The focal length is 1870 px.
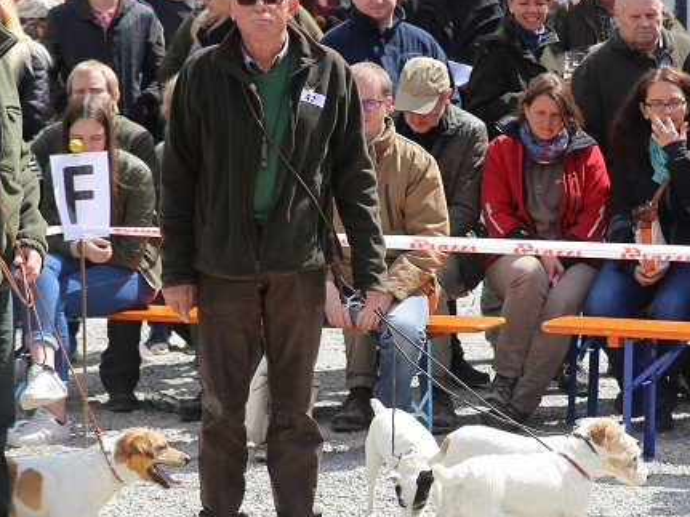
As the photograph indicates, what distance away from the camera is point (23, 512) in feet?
18.9

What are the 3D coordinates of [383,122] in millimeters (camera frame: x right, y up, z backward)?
(169, 595, -8169)

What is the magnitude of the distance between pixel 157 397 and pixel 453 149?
1.83 meters

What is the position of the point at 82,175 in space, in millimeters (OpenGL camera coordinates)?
(-1223, 389, -8850)

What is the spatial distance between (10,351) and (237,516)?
951 millimetres

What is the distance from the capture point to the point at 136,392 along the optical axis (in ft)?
30.3

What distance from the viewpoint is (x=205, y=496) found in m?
6.07

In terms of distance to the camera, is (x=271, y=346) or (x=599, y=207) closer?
(x=271, y=346)

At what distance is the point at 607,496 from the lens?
280 inches

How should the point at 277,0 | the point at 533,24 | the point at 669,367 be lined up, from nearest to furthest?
the point at 277,0, the point at 669,367, the point at 533,24

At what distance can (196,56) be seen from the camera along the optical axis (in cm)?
586

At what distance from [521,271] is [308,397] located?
255 cm

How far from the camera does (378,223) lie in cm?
605

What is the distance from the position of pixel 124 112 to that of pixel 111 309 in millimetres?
1783

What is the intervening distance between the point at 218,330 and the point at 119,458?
0.52m

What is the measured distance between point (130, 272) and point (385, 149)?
1.49 m

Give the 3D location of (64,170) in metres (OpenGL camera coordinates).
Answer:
(-1.30, 0.41, -8.82)

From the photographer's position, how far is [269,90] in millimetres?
5861

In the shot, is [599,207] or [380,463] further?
[599,207]

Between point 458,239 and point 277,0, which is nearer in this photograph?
point 277,0

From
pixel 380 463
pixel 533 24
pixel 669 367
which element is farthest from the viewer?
pixel 533 24

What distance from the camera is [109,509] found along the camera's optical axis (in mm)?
7090

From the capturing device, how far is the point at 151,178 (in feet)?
30.0
